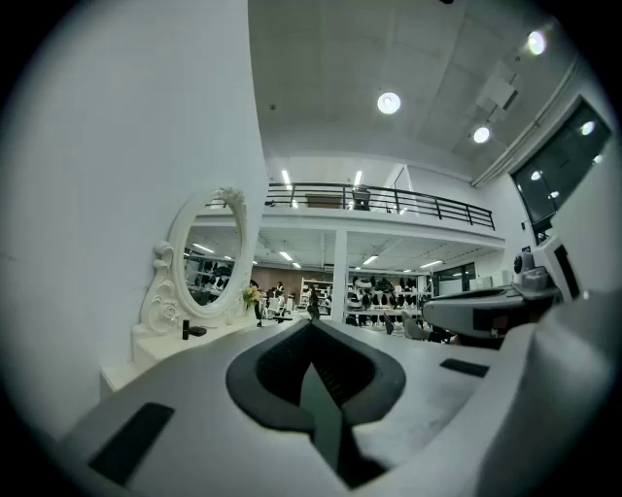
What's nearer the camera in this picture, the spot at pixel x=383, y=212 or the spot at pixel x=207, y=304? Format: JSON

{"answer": "spot at pixel x=207, y=304"}

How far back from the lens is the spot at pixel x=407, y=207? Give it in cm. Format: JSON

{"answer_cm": 324}

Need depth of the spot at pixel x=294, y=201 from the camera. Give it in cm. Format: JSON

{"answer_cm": 340}

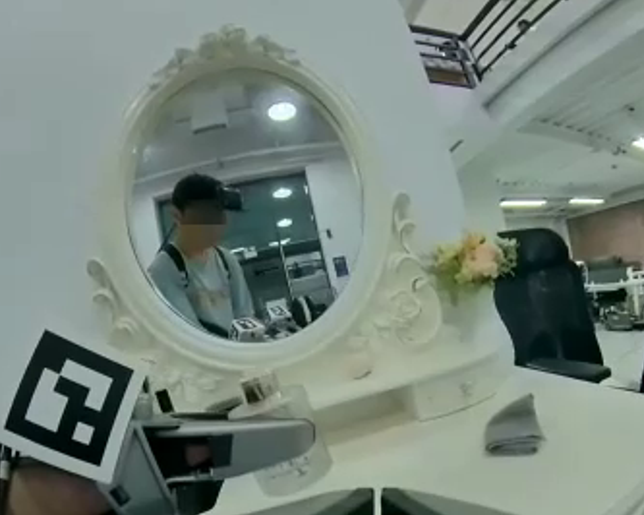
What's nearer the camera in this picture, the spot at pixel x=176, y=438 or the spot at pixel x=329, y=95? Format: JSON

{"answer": "spot at pixel x=176, y=438"}

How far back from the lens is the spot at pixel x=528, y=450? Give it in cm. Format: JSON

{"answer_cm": 23}

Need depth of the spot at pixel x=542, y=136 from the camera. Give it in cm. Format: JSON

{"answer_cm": 261}

